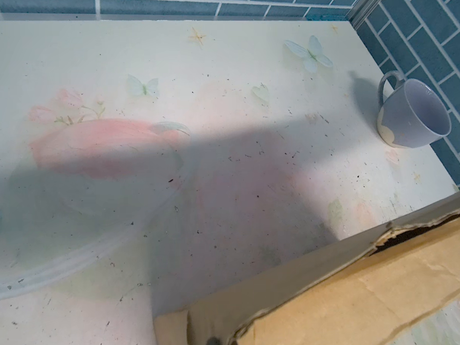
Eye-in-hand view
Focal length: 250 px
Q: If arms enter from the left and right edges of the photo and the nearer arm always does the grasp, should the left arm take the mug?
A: No
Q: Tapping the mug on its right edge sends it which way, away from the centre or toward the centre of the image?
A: Toward the centre
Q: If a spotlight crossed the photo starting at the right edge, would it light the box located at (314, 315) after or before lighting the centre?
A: Before
